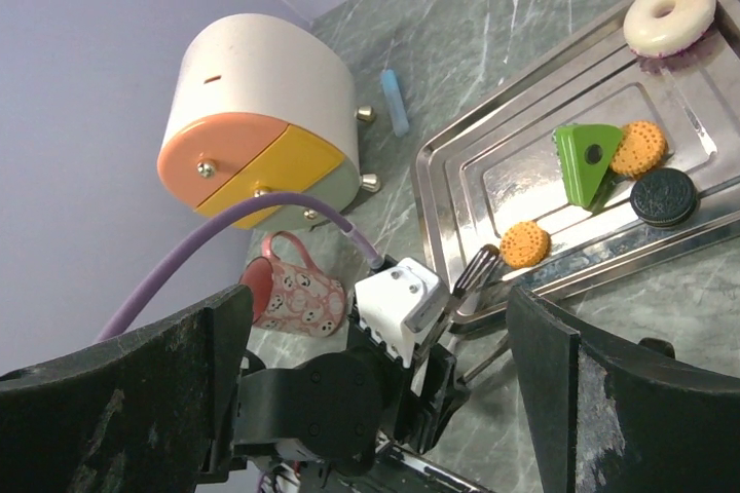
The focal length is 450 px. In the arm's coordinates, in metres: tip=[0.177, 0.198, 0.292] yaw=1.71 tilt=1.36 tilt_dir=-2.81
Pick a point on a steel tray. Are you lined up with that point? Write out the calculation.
Steel tray: pixel (734, 107)
Where the gripper would land if lowered straight down: (641, 380)
Gap right in the picture: about 0.111 m
Gap up in the picture: about 0.196 m
Picture right, in the arm's axes = (cos(yaw), sin(yaw)) = (cos(1.71), sin(1.71)) = (-0.139, 0.990)
Picture up, in the arm's axes = (-sin(yaw), cos(yaw)) = (-0.990, -0.139)
Move = gap right * picture right + gap up * picture up = 0.111 * (-0.139, 0.990) + 0.196 * (-0.990, -0.139) = (-0.209, 0.083) m
New position = tip + move = (0.177, 0.198) + (-0.209, 0.083) = (-0.032, 0.281) m
Distance to move = sqrt((-0.209)^2 + 0.083^2) = 0.225 m
Lined up (within 0.02 m)? 0.225 >= 0.02, so no
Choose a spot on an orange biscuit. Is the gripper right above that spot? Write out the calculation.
Orange biscuit: pixel (524, 243)
Where the gripper would land if lowered straight down: (641, 380)
Gap right in the picture: about -0.073 m
Gap up in the picture: about 0.130 m
Picture right, in the arm's axes = (cos(yaw), sin(yaw)) = (cos(1.71), sin(1.71)) = (-0.139, 0.990)
Picture up, in the arm's axes = (-sin(yaw), cos(yaw)) = (-0.990, -0.139)
Move = gap right * picture right + gap up * picture up = -0.073 * (-0.139, 0.990) + 0.130 * (-0.990, -0.139) = (-0.119, -0.090) m
New position = tip + move = (0.177, 0.198) + (-0.119, -0.090) = (0.058, 0.108) m
Distance to move = sqrt((-0.119)^2 + (-0.090)^2) = 0.149 m
Lined up (within 0.02 m)? 0.149 >= 0.02, so no
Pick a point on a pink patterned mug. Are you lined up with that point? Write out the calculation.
Pink patterned mug: pixel (298, 295)
Where the gripper would land if lowered straight down: (641, 380)
Gap right in the picture: about -0.340 m
Gap up in the picture: about 0.121 m
Picture right, in the arm's axes = (cos(yaw), sin(yaw)) = (cos(1.71), sin(1.71)) = (-0.139, 0.990)
Picture up, in the arm's axes = (-sin(yaw), cos(yaw)) = (-0.990, -0.139)
Move = gap right * picture right + gap up * picture up = -0.340 * (-0.139, 0.990) + 0.121 * (-0.990, -0.139) = (-0.073, -0.353) m
New position = tip + move = (0.177, 0.198) + (-0.073, -0.353) = (0.104, -0.155) m
Distance to move = sqrt((-0.073)^2 + (-0.353)^2) = 0.360 m
Lined up (within 0.02 m)? 0.360 >= 0.02, so no
